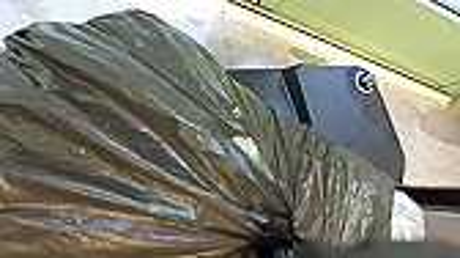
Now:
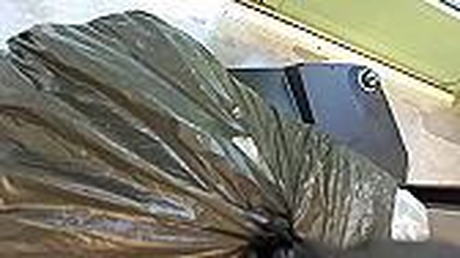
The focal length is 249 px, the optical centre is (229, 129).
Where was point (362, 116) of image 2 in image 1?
[359, 118]
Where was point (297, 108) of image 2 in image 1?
[294, 109]
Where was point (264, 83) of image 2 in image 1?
[261, 85]
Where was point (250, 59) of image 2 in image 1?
[248, 60]
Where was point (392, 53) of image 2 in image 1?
[391, 56]
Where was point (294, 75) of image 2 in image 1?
[291, 77]
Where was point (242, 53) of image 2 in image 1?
[240, 54]
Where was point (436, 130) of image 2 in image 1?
[433, 131]
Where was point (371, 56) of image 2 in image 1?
[370, 58]
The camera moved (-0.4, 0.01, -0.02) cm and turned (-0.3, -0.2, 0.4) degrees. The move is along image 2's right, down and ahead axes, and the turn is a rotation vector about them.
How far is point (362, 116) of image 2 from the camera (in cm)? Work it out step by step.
Same point in image 1: (359, 118)
Lens distortion: small
With the camera's turn undone = (359, 118) rotated by (0.3, 0.2, -0.4) degrees = (360, 116)
Parallax in x = 360 - 362 = -2 px, too small to triangulate
Depth by eye ≈ 58.8 cm
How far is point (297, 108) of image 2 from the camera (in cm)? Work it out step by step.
Same point in image 1: (294, 109)
Lens distortion: small
With the camera's turn undone = (294, 109) rotated by (0.3, 0.2, -0.4) degrees = (295, 107)
Parallax in x = 295 - 297 = -2 px, too small to triangulate
Depth by eye ≈ 58.1 cm
